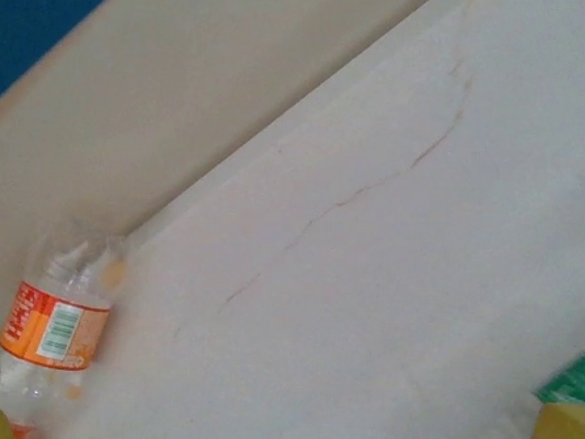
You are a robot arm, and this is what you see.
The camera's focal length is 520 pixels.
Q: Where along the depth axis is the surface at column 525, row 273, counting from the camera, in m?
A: 0.258 m
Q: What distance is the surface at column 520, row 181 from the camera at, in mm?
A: 273 mm
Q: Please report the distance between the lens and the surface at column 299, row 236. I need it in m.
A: 0.309 m
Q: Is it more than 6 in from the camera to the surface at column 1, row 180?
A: yes
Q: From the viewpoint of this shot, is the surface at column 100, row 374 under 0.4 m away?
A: yes
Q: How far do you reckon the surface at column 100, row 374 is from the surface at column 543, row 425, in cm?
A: 30.1 cm
